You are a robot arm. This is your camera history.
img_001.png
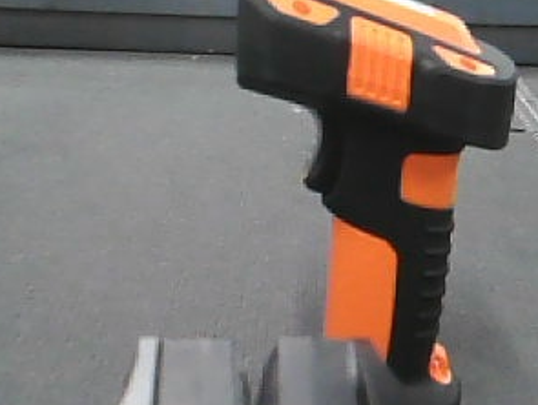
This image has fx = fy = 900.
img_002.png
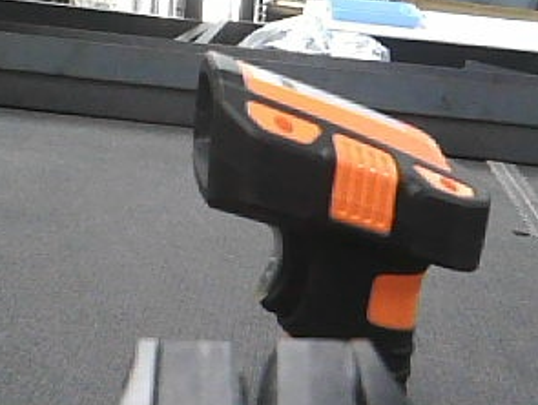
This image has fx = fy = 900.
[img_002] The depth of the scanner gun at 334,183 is 266 mm.
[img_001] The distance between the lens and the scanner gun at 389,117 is 290 mm.
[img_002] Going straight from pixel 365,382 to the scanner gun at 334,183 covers 164 mm.
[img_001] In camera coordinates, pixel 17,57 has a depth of 885 mm.
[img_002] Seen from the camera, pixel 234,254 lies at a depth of 617 mm.
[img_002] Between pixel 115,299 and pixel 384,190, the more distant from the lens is pixel 115,299.
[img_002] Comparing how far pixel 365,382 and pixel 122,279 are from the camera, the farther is pixel 122,279.
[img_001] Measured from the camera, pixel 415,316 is 336 mm away.
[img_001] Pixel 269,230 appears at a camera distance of 537 mm.
